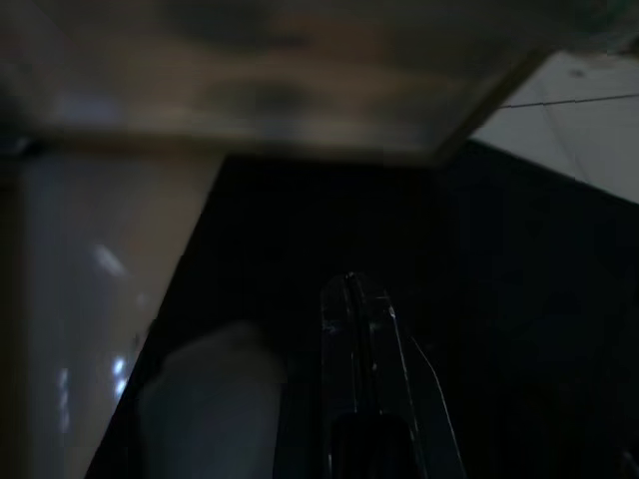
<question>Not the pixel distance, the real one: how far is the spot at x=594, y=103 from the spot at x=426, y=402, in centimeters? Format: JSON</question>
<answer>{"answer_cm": 98.4}</answer>
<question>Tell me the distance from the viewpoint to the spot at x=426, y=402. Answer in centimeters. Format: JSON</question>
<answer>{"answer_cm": 6.8}</answer>
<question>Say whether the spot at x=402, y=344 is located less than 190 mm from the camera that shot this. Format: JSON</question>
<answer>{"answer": true}</answer>
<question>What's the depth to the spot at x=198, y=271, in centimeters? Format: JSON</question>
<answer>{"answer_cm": 47.0}</answer>
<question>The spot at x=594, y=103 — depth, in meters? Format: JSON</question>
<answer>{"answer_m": 0.833}</answer>
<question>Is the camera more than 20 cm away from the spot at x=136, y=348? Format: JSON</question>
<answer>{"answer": true}</answer>
